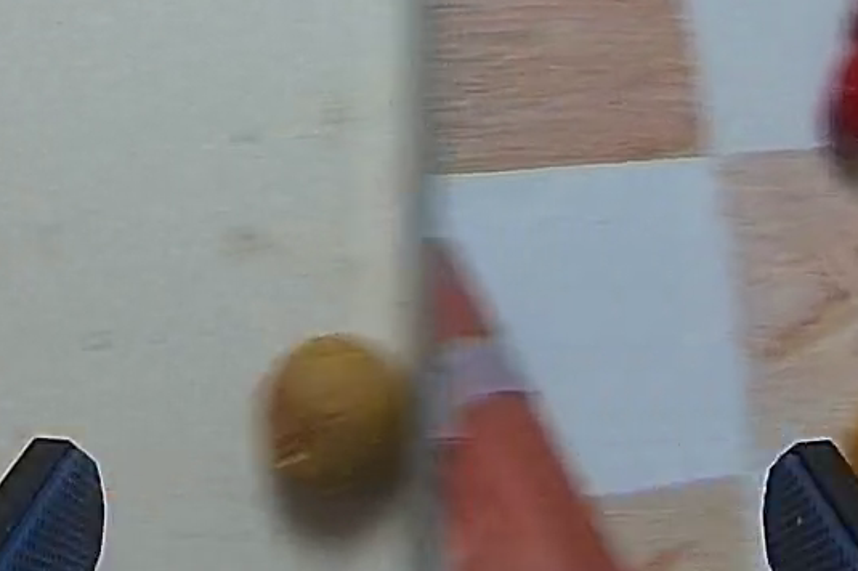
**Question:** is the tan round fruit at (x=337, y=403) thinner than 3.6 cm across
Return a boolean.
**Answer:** true

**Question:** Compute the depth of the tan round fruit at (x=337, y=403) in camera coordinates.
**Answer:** around 16.0 cm

